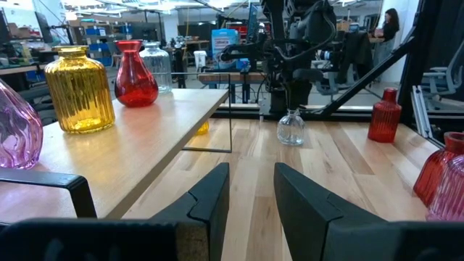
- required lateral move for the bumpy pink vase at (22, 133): left
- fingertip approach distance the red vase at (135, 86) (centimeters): 26.9
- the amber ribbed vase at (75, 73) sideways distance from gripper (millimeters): left: 179
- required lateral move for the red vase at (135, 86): left
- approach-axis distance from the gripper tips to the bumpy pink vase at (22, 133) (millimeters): 77
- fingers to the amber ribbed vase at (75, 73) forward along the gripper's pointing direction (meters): 0.155
